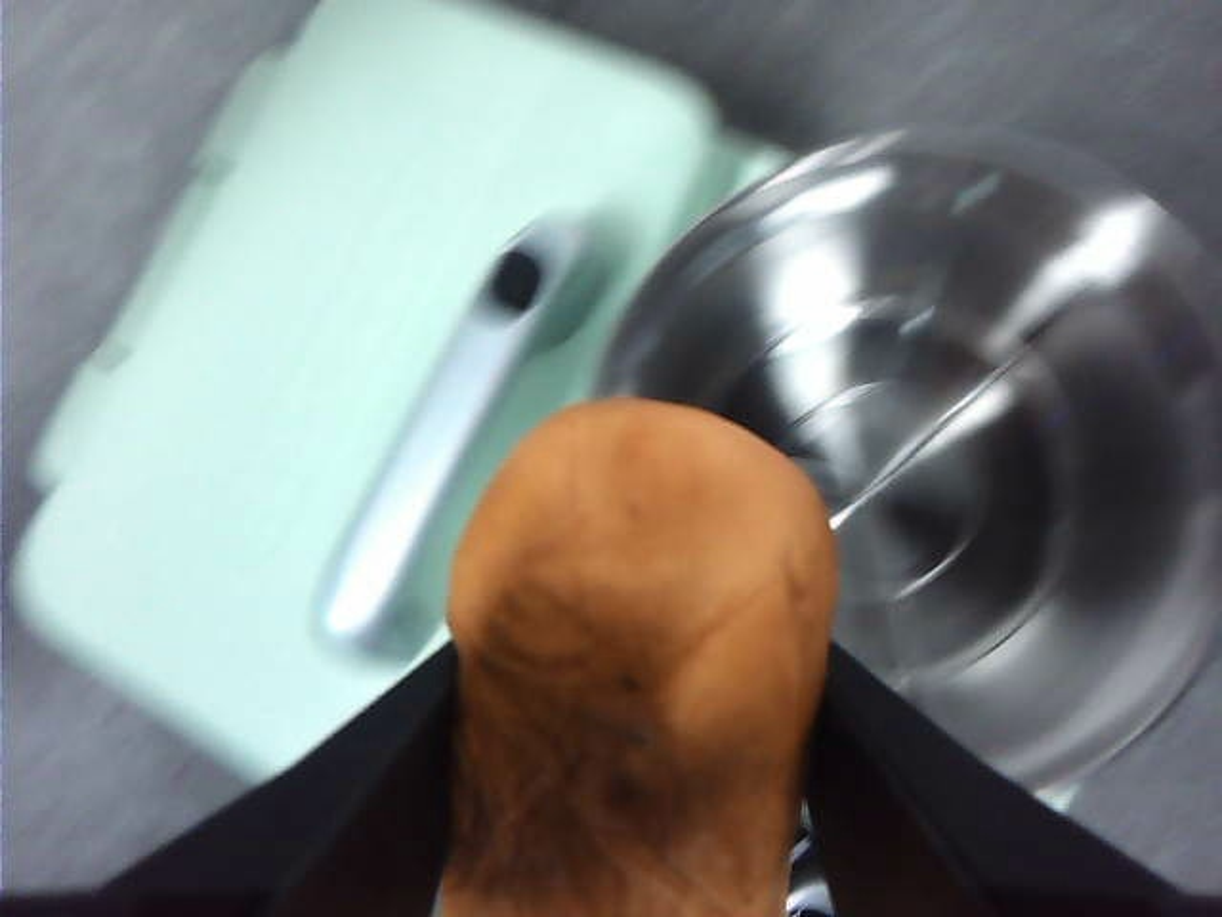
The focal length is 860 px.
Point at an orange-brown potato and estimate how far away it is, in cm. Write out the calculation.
Position in the image: (642, 591)
Endpoints: (460, 656), (824, 664)
Size in the image = √((824 − 460)² + (664 − 656)²) = 364 px
Real size ≈ 4.3 cm
Distance from the camera = focal length × real size ÷ size in the image = 860 × 4.3 ÷ 364 = 10.2 cm
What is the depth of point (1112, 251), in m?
0.193
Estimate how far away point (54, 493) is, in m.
0.303
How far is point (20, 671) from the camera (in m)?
0.395
